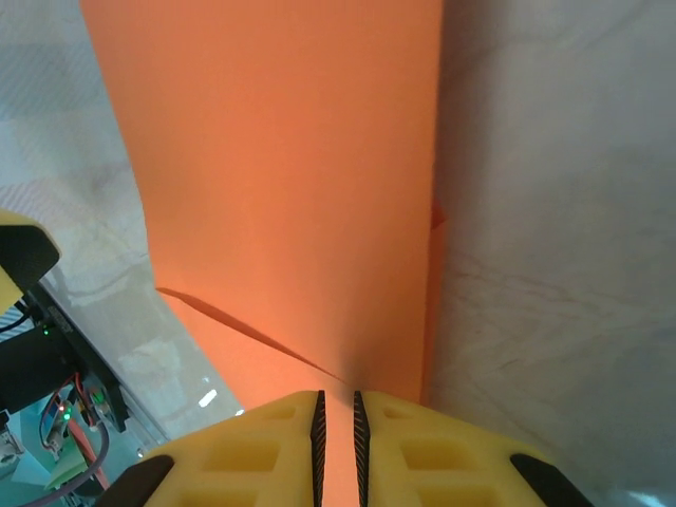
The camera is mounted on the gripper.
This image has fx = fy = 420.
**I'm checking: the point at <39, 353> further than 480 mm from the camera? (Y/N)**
N

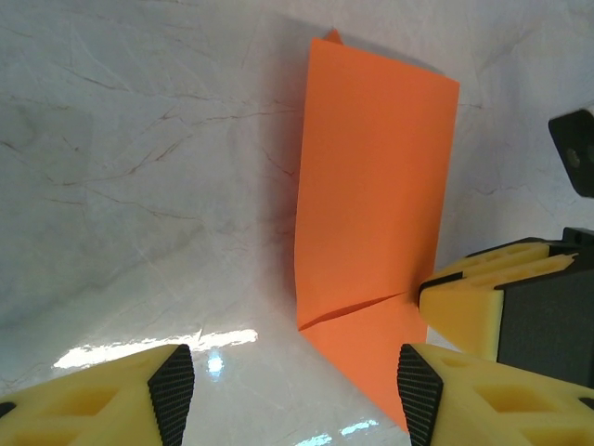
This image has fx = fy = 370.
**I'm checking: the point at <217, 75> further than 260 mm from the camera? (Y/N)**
N

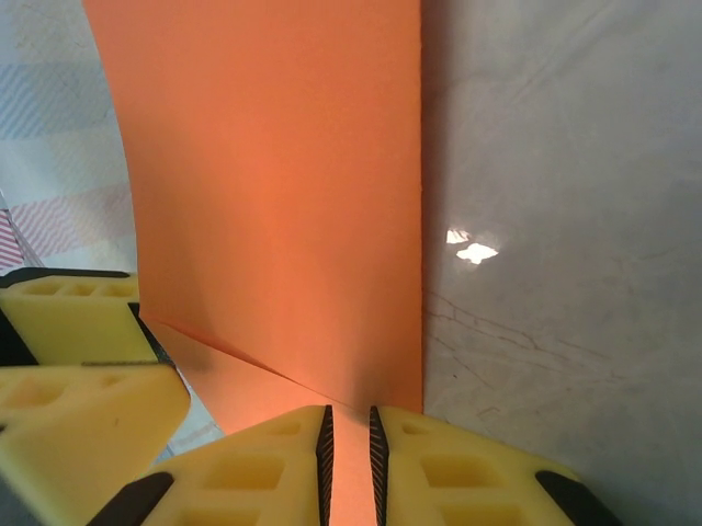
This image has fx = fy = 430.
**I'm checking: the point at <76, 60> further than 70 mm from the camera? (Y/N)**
Y

